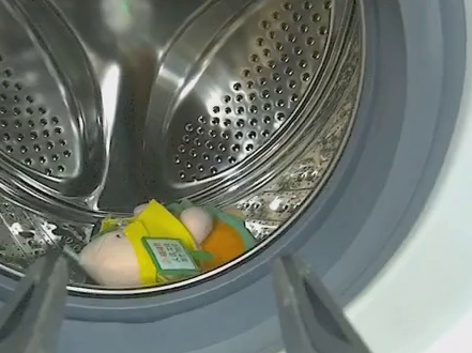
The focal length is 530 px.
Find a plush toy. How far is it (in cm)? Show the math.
Position in the image: (164, 246)
Opposite edges: (79, 260), (242, 222)
Size in pixels = √((242 − 79)² + (260 − 222)²) = 167 px
Real size ≈ 15.8 cm
Distance from the camera = focal length × real size / size in pixels = 530 × 15.8 / 167 = 50.1 cm
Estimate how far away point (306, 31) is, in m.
0.579
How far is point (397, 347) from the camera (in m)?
0.327
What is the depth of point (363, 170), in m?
0.290
